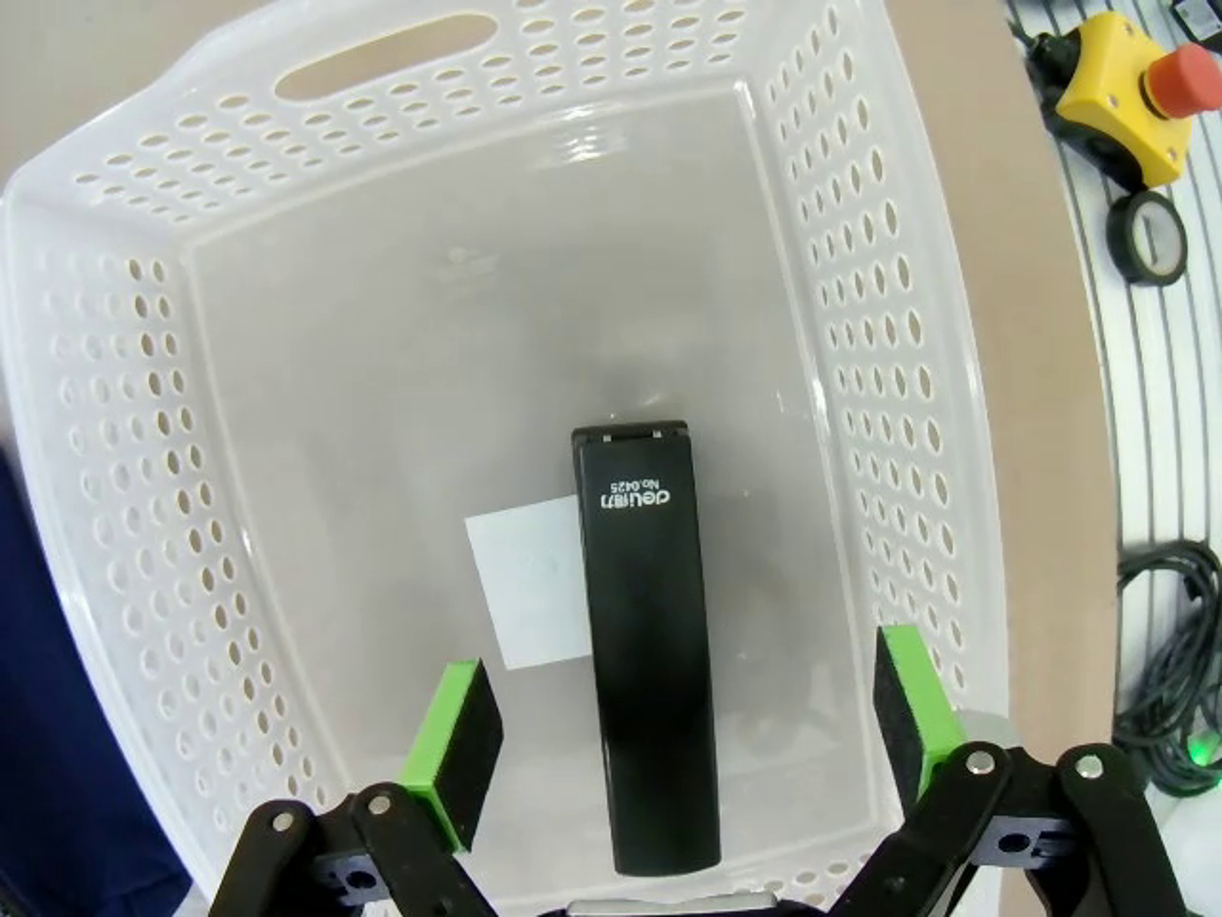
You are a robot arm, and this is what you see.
camera proximity the black stapler seen at [648, 652] vs the tape roll seen at [1150, 234]	The black stapler.
the yellow emergency stop seen at [1131, 73] observed depth	25.0 cm.
the black stapler seen at [648, 652] physical width	2.8 cm.
farther from viewpoint the larger white basket seen at [115, 480] vs the white label seen at [520, 583]	The white label.
